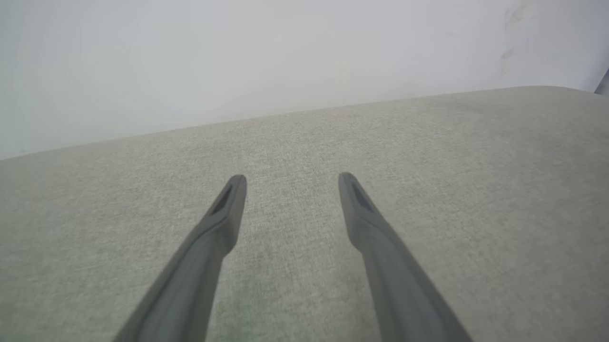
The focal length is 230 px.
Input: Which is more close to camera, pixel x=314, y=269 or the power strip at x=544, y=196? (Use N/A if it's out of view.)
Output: N/A
Input: is the camera less than 3 inches away from pixel x=133, y=180
Yes or no?
Output: no
Input: Depth to pixel x=125, y=200, please.
Output: Roughly 6.8 inches from the viewpoint.
Input: Measured from the camera, is the pale wall at x=285, y=57 farther than pixel x=85, y=253? Yes or no? (Use N/A if it's out of view.)
Output: yes
